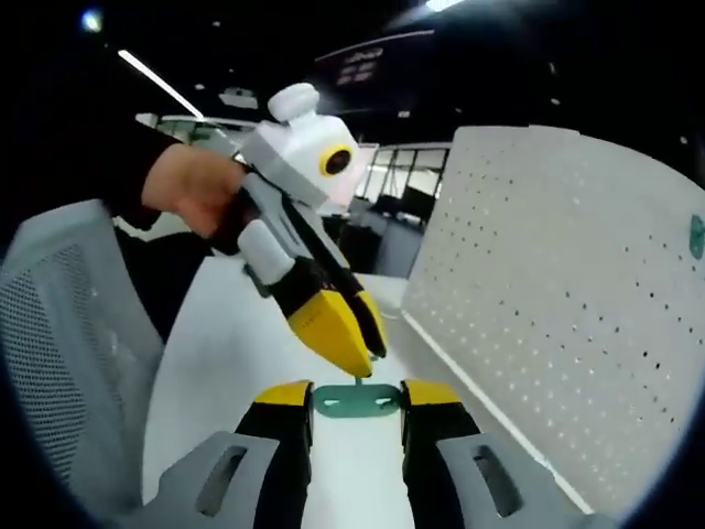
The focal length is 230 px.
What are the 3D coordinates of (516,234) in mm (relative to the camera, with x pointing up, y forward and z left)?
(49, 245, -203)

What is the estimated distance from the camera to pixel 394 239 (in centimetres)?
233.8

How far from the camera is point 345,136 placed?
0.454 ft

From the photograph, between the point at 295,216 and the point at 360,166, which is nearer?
the point at 295,216

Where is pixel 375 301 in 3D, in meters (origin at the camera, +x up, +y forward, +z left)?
(-0.058, 0.459, -0.036)

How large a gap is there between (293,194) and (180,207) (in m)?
0.10

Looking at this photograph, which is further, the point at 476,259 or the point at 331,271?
the point at 476,259

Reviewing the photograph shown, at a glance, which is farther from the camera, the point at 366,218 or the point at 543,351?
the point at 366,218

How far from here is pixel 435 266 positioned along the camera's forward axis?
375 mm

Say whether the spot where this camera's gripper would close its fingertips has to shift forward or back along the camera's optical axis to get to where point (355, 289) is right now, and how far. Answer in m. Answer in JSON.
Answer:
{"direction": "forward", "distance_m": 0.031}

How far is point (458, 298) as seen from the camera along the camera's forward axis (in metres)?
0.32

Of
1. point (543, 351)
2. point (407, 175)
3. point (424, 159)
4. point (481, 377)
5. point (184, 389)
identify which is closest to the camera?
point (184, 389)

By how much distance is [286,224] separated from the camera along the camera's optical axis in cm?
13.0

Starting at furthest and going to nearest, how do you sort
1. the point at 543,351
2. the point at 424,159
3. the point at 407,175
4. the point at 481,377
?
1. the point at 407,175
2. the point at 424,159
3. the point at 481,377
4. the point at 543,351

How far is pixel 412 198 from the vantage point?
2.66 metres

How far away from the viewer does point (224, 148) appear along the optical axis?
14.579ft

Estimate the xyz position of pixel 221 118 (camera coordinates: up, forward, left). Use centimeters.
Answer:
(362.4, 392.0, 317.5)

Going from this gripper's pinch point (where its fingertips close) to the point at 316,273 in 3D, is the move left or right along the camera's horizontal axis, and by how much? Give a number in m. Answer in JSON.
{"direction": "left", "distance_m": 0.032}

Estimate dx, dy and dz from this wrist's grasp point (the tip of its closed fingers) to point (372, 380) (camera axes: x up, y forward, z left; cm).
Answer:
(-7.3, 12.8, -0.8)

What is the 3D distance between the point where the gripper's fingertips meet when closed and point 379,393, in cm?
2.7

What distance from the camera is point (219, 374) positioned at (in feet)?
0.63

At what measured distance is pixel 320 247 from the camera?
0.533ft

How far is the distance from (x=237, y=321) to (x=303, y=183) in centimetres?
21.9

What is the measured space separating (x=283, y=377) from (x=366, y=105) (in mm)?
674

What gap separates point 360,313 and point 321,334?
0.05m

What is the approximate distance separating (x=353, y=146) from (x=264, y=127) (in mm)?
64

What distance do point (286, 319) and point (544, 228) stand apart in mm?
285
